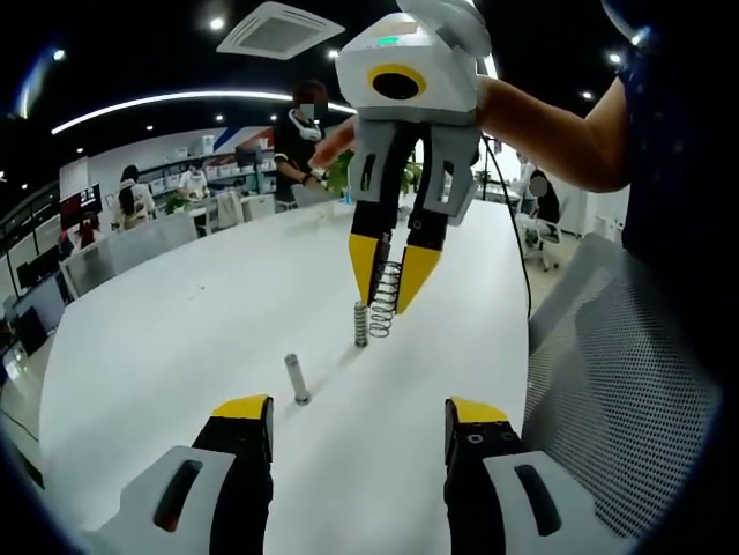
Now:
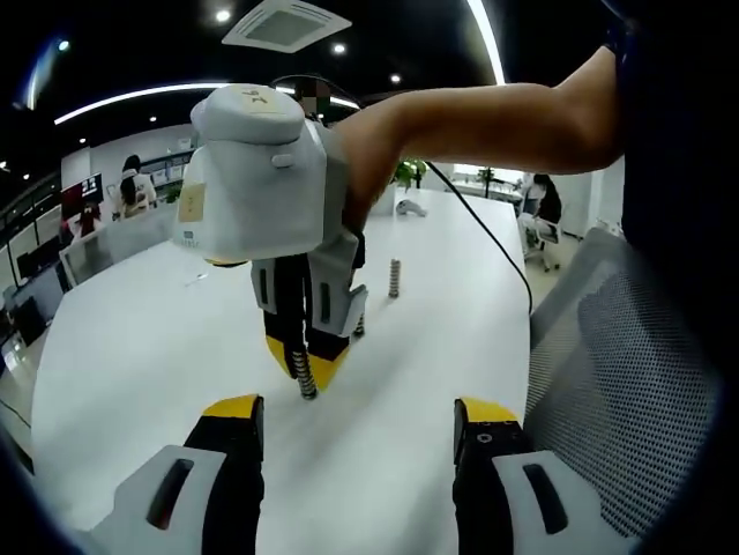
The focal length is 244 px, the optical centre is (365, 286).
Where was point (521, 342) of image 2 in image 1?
[520, 347]
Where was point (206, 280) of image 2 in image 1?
[211, 290]
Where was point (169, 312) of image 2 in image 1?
[174, 323]
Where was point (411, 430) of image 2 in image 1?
[414, 434]
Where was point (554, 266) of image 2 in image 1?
[553, 265]
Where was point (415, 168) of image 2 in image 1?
[411, 174]
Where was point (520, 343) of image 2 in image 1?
[518, 348]
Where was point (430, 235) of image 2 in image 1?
hidden
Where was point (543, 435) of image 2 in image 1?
[541, 436]
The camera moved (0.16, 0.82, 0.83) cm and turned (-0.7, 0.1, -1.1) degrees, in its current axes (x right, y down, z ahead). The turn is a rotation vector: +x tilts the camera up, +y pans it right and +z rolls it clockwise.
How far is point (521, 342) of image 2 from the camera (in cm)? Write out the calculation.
Match in image 1: (520, 347)
Lens distortion: too large to triangulate
Depth: about 25.4 cm
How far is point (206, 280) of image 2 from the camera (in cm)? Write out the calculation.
Match in image 1: (211, 290)
Lens distortion: too large to triangulate
Depth: about 42.0 cm
